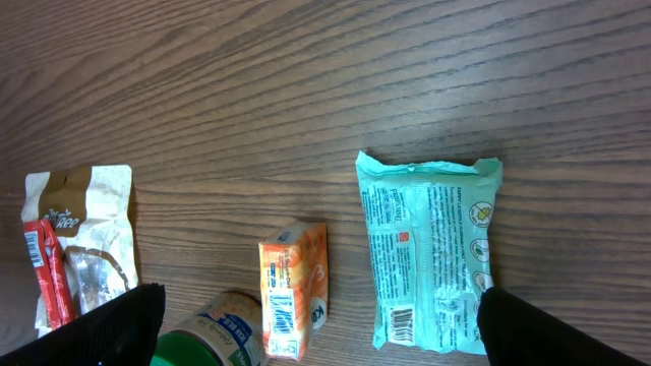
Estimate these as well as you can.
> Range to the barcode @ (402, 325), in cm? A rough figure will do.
Around 20 cm
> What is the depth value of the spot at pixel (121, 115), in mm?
Around 285 mm
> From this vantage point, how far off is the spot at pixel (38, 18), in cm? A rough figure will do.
Around 30 cm
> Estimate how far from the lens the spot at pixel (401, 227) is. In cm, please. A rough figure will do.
Around 19 cm
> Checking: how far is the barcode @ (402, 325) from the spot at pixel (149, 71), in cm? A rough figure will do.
Around 27 cm
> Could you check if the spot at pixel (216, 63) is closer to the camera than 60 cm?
Yes
